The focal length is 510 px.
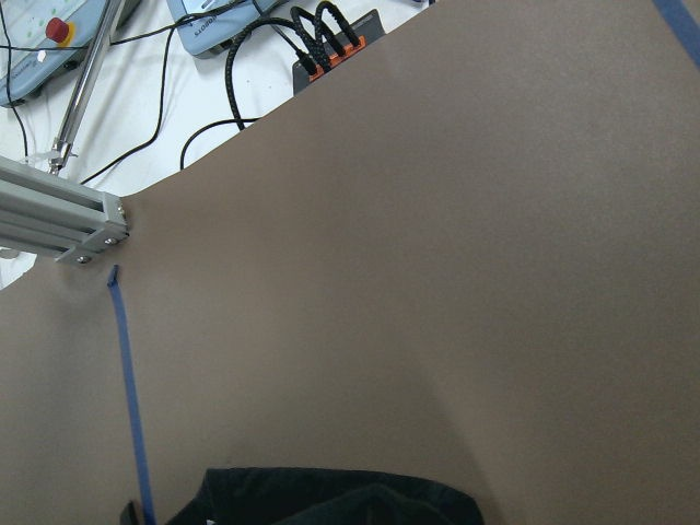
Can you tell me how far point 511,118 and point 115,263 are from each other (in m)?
0.312

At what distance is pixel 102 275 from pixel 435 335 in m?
0.282

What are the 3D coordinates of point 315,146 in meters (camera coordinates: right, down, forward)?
(-0.024, -0.076, 0.336)

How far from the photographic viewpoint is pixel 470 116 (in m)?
0.288

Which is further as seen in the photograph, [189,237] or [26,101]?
[26,101]

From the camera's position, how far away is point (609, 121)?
0.829ft

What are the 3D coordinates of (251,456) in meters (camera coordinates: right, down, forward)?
(-0.061, 0.120, 0.309)

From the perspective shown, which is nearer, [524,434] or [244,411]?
[524,434]

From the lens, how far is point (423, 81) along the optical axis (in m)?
0.307

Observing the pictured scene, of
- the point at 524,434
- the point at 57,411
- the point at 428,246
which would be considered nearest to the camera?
the point at 524,434

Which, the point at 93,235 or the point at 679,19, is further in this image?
the point at 93,235

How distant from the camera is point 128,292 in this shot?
0.390 m

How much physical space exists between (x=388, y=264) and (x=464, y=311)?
0.052 meters

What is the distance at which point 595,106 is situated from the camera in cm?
25.7

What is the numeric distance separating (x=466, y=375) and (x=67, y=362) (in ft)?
1.068

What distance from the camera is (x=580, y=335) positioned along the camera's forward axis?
23.9cm

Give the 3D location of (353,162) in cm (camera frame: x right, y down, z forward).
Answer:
(0.2, -6.2, 31.9)

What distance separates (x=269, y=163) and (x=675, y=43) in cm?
24.3

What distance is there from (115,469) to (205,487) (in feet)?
0.287

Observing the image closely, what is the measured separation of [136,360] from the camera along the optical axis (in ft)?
1.223

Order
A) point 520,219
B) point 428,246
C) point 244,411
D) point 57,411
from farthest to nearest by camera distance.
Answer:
1. point 57,411
2. point 244,411
3. point 428,246
4. point 520,219

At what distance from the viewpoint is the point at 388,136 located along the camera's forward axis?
0.311 m

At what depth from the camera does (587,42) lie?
266 millimetres
